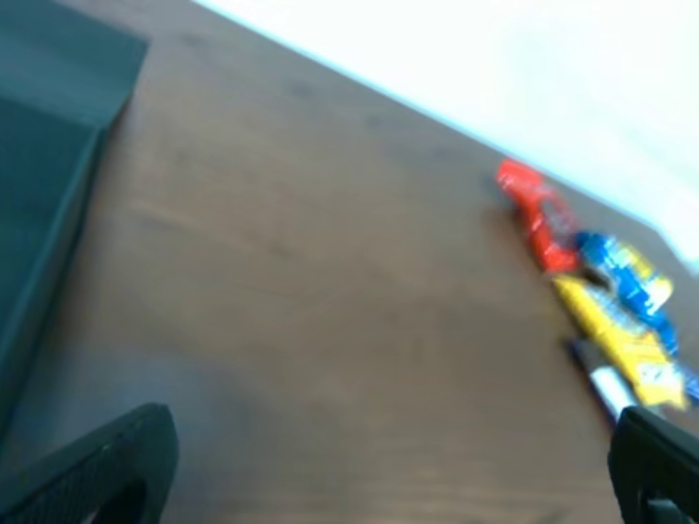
How far apart are the spot at pixel (452, 157) and the spot at pixel (152, 492) in real space, point to point? Answer in a sentence. In the real scene, the spot at pixel (452, 157) and the spot at pixel (152, 492) are separated by 59.0 cm, point to point.
In this photo, does the spot at pixel (430, 130) lie less than 52 cm from the point the shot was taken from? Return a boolean. false
As seen in the photo, which lies farther from the camera: the spot at pixel (446, 156) or the spot at pixel (152, 492)? Answer in a sentence. For the spot at pixel (446, 156) versus the spot at pixel (152, 492), the deeper object is the spot at pixel (446, 156).
how about the spot at pixel (243, 153), is it farther than 25 cm from the camera
Return a boolean. true
camera to the spot at pixel (551, 290) distance pls
Answer in a sentence. The spot at pixel (551, 290) is at a depth of 52.6 cm.
What's the distance from my viewpoint to the spot at pixel (452, 157)? Answer in a sentence. The depth of the spot at pixel (452, 157) is 62.4 cm.
How far from the camera would you say the spot at pixel (425, 175) is? Answer in a sentence. The distance between the camera and the spot at pixel (425, 175) comes out to 54.8 cm.
